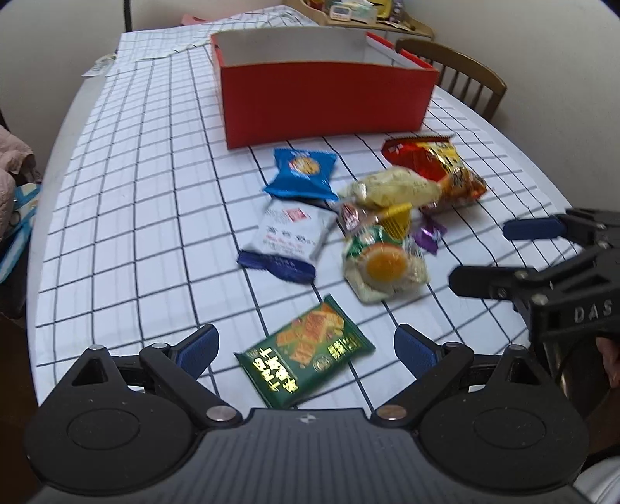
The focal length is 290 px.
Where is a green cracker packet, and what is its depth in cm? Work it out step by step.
Location: (287, 366)
Opposite edges: (286, 324), (324, 381)
Size in pixels = sqrt((324 - 286)**2 + (381 - 324)**2) = 69 px
Physical size ~ 4.7 cm
Distance from the camera = focal length * physical size / size in pixels = 290 * 4.7 / 69 = 19.8 cm
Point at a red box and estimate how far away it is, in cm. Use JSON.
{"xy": [295, 81], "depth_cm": 26.9}
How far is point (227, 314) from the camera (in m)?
0.211
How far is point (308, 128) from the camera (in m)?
0.332
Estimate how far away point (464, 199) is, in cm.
26.7
